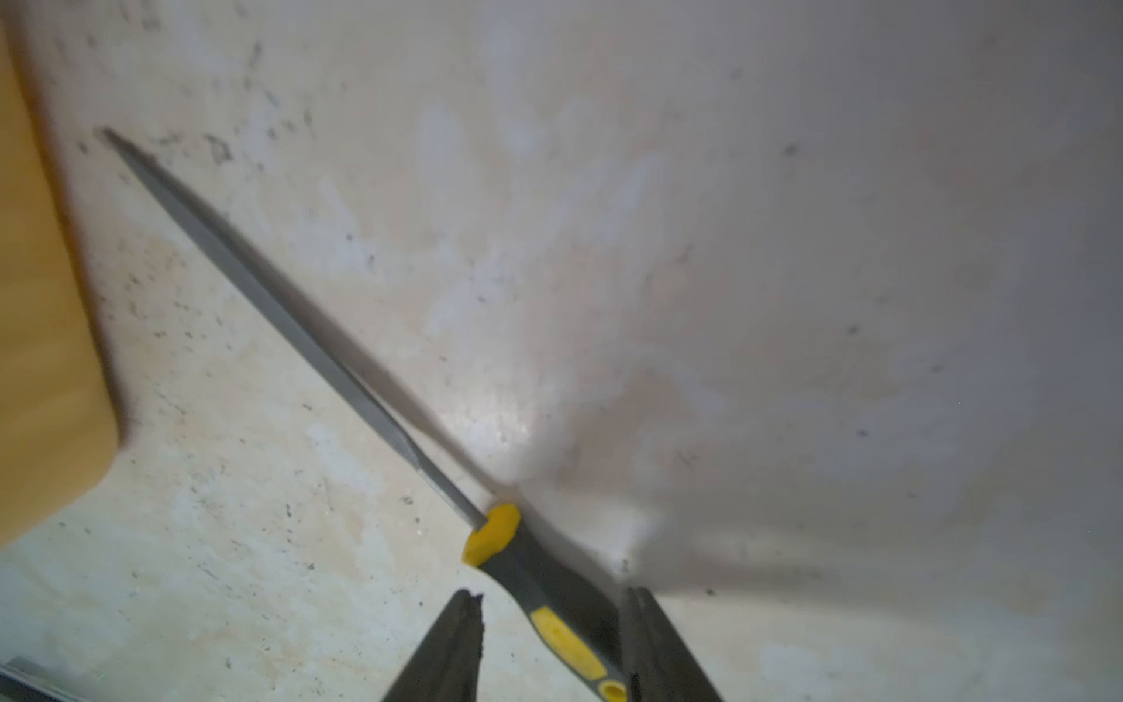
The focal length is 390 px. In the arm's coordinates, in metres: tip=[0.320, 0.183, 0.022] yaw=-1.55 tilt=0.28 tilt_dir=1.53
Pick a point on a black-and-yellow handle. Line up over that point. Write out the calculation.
Black-and-yellow handle: at (571, 612)
Spot straight below the gripper: (557, 588)
Offset right in the image: about 0.004 m
Offset up in the image: about -0.007 m
Image right, in the arm's axes = (cos(yaw), sin(yaw)) = (cos(-1.55), sin(-1.55)) = (0.021, -1.000)
Image up, in the arm's axes = (-sin(yaw), cos(yaw)) = (1.000, 0.021)
Move = offset right * image right + offset up * image up = 0.004 * (0.021, -1.000) + (-0.007) * (1.000, 0.021) = (-0.007, -0.004) m
New position = tip + move = (0.320, 0.183) + (-0.007, -0.004) = (0.313, 0.179) m
Distance to move = sqrt((-0.007)^2 + (-0.004)^2) = 0.008 m
Lined up before moving (within 0.02 m)? 0.008 < 0.02, so yes
